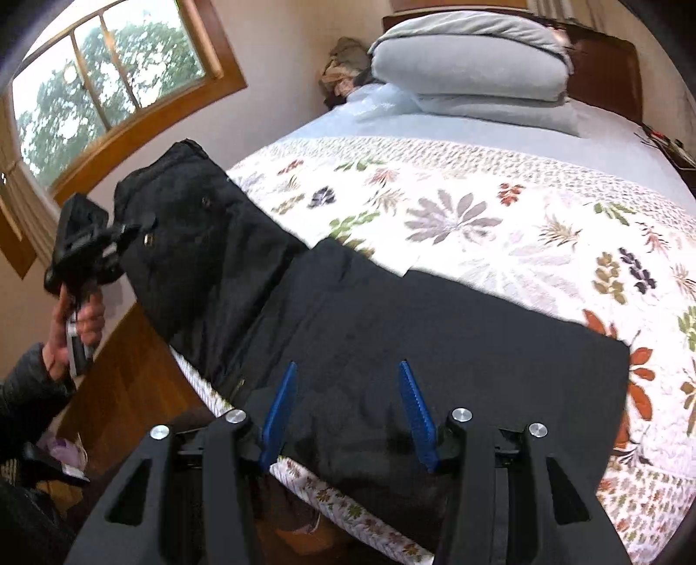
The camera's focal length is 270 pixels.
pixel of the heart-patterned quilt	no heart-patterned quilt visible
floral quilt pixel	(x=500, y=217)
